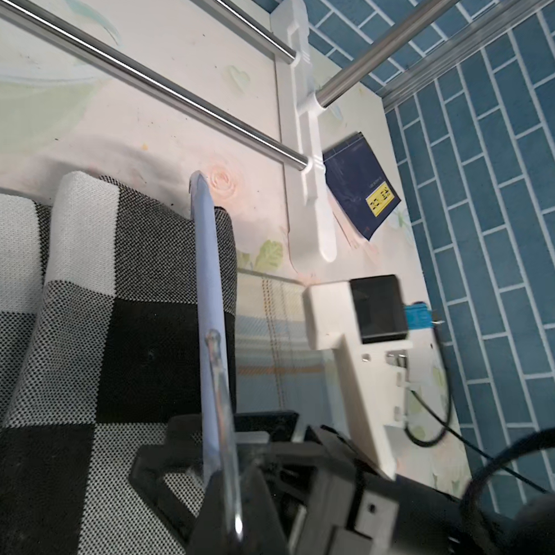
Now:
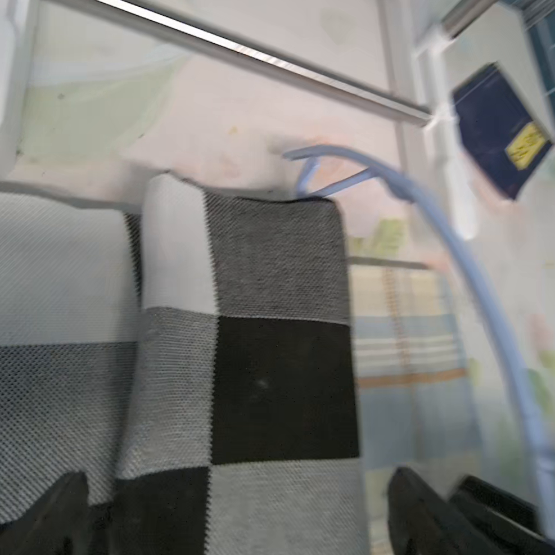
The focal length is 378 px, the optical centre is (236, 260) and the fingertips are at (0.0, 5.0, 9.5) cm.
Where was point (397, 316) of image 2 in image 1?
[271, 319]
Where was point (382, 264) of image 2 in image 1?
[263, 275]
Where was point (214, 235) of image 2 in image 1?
[122, 228]
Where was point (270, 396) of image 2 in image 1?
[156, 367]
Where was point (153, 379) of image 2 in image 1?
[48, 341]
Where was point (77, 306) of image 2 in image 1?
out of view
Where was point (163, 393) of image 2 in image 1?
[56, 355]
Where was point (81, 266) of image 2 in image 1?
out of view
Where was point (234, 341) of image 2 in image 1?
[127, 318]
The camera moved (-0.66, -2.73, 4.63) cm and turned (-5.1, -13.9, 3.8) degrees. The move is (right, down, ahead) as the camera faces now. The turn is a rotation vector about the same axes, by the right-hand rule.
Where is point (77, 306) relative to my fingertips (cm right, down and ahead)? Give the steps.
In image 1: out of view, so can't triangulate
Estimated depth ≈ 20.4 cm
Right of the camera ≈ -8.6 cm
Down from the camera ≈ 2.3 cm
From the fingertips = (right, down, depth) - fingertips = (-8.6, 2.3, 20.4) - (0.0, 5.0, 9.5) = (-8.6, -2.7, 10.9) cm
Between the fingers? no
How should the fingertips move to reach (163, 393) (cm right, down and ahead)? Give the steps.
In image 1: (56, 355)
Lens distortion: small
With the camera's turn undone = (56, 355) rotated by (5.1, 13.9, -3.8) degrees = (166, 322)
Shift in y = 322 - 393 = -71 px
Pixels from centre = 322 - 260 = 62 px
Depth = (focal length · move down - pixels from centre · move ahead) / shift = (378 · (-2.73) - 62 · 4.63) / (-71) = (-1031.94 - 287.06) / (-71) = -1319 / (-71) = 18.6 cm
Right of the camera ≈ -3.6 cm
Down from the camera ≈ 6.1 cm
From the fingertips = (right, down, depth) - fingertips = (-3.6, 6.1, 18.6) - (0.0, 5.0, 9.5) = (-3.6, 1.1, 9.1) cm
Between the fingers? no
